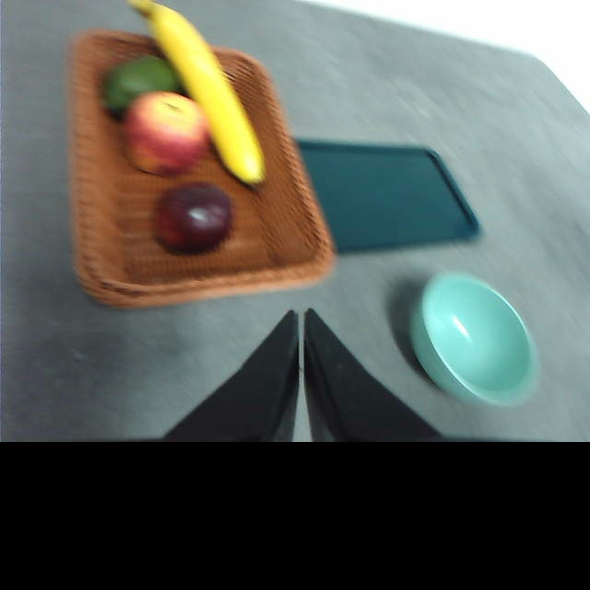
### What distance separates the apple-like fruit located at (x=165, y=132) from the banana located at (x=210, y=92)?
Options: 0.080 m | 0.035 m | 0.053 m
0.080 m

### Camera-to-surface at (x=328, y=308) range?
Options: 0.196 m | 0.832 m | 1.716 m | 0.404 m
0.404 m

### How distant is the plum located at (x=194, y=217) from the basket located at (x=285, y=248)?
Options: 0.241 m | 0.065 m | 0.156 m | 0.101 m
0.101 m

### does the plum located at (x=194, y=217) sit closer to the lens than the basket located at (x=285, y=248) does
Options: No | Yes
Yes

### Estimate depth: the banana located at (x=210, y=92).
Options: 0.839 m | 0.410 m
0.410 m

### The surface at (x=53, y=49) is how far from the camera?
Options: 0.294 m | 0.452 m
0.452 m

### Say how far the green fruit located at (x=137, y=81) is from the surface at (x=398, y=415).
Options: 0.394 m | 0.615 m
0.394 m

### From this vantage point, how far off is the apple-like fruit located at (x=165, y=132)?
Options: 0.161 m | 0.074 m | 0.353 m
0.353 m

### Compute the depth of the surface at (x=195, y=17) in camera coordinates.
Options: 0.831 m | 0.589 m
0.589 m

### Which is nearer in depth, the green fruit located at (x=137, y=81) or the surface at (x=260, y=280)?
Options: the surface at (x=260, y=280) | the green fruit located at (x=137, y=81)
the surface at (x=260, y=280)

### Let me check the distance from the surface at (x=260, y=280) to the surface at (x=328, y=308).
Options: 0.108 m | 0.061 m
0.108 m

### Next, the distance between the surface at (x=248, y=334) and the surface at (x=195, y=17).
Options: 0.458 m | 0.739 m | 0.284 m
0.458 m

